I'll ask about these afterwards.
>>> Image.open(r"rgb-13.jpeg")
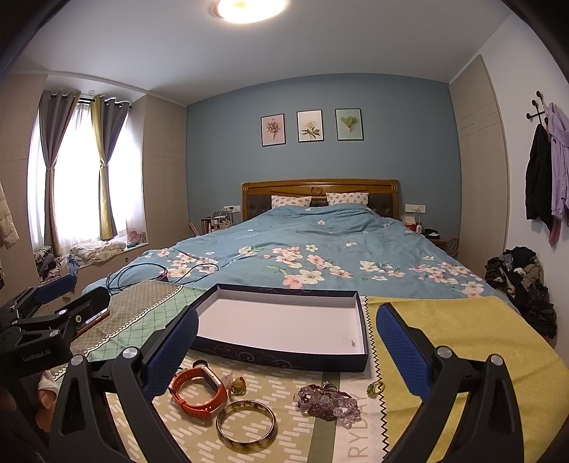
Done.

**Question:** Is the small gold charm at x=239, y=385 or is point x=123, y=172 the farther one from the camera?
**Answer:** Point x=123, y=172

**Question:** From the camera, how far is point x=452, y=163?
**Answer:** 1.9 metres

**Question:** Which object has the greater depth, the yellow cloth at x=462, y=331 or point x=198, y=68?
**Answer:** Point x=198, y=68

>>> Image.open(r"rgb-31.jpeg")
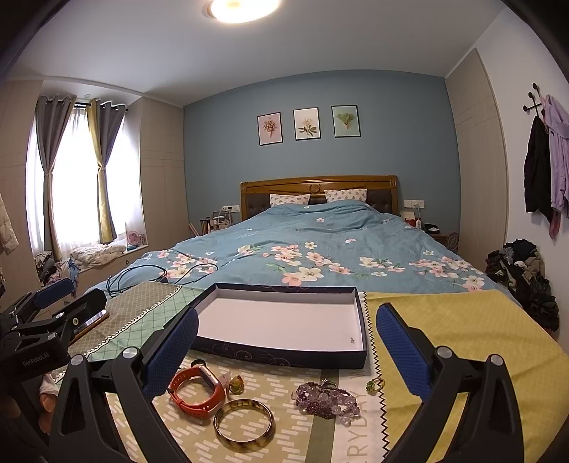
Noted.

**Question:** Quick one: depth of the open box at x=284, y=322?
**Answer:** 0.4 metres

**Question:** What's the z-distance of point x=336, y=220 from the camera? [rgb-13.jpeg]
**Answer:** 1.9 metres

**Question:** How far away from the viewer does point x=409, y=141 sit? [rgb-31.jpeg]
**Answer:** 2.0 metres

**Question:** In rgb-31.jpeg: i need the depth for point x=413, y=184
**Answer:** 2.1 metres

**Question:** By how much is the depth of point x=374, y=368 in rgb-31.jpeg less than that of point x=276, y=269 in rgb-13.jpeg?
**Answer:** 0.5 metres

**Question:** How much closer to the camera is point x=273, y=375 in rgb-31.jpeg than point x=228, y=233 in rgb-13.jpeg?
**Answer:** 1.3 metres

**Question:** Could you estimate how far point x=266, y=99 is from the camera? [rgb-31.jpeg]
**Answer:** 2.3 metres

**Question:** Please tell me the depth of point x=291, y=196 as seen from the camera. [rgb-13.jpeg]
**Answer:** 2.4 metres

